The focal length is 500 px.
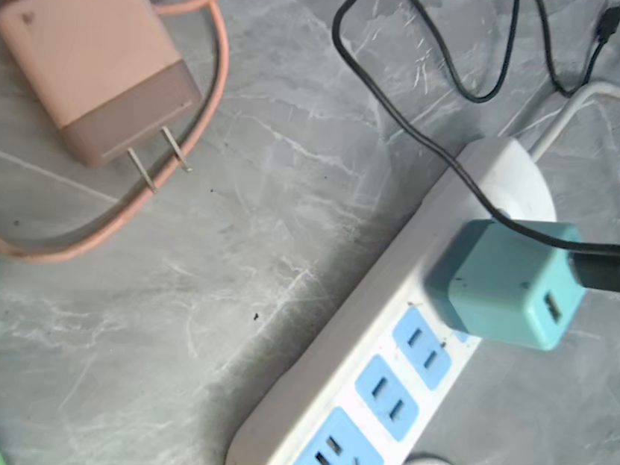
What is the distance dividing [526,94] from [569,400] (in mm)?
172

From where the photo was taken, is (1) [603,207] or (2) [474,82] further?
(1) [603,207]

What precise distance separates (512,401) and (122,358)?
0.686 feet

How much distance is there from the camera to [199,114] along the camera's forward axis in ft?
0.607

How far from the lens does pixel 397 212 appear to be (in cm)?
23.4

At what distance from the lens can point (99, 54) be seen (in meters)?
0.139

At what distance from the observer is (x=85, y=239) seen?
0.531 ft

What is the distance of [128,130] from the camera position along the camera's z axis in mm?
145

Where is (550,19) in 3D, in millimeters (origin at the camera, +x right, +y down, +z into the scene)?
(140, -116, 292)

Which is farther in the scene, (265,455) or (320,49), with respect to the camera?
(320,49)

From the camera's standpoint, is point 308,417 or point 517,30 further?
point 517,30

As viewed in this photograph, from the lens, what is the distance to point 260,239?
0.198m

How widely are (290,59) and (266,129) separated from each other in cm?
3.0

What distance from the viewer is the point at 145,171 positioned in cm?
17.6

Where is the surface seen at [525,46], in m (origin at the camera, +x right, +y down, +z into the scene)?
(0.120, -0.098, 0.281)

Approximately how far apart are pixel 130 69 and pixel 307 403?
0.119m

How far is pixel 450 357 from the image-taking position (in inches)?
8.36
